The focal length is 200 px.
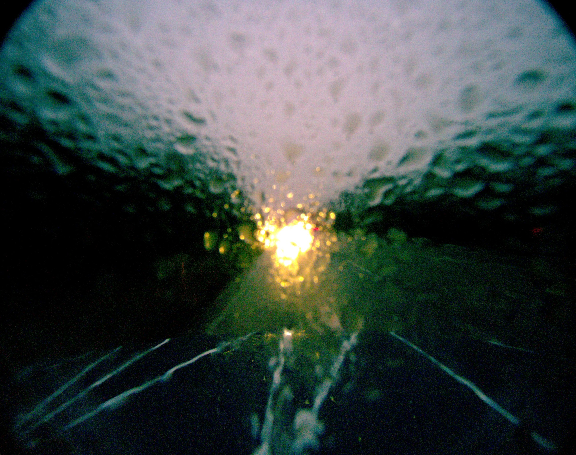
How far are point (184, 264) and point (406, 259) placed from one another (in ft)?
36.9

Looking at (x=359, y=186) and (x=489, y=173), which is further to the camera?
(x=359, y=186)

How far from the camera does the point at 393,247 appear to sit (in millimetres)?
13955

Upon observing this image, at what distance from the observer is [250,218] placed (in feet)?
130

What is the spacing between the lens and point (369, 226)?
35408mm

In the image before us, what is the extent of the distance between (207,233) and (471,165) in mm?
29129

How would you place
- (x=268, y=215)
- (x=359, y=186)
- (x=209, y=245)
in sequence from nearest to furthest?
(x=268, y=215) < (x=209, y=245) < (x=359, y=186)

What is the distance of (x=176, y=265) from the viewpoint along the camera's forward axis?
10.6 m

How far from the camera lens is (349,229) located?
147 feet

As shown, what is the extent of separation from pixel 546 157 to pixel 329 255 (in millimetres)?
25467

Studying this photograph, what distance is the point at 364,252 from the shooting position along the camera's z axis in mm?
11845

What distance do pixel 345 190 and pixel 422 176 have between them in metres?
49.2

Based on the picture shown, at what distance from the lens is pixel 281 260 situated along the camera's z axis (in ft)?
32.5

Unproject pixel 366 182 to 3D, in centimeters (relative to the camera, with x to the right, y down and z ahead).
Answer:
(2421, -1465, 6300)

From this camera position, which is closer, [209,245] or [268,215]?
[268,215]

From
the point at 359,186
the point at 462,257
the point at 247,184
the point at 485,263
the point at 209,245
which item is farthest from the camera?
the point at 359,186

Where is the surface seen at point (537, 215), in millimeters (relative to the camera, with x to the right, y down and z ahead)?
(15843, -927, 12885)

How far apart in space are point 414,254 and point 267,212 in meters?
10.1

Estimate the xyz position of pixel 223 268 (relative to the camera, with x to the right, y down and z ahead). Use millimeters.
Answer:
(-2724, 1590, 8325)

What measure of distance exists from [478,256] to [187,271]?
1316 centimetres

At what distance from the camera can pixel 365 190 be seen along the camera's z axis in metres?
59.2

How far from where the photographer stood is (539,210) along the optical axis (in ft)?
46.7

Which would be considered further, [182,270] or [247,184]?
[247,184]
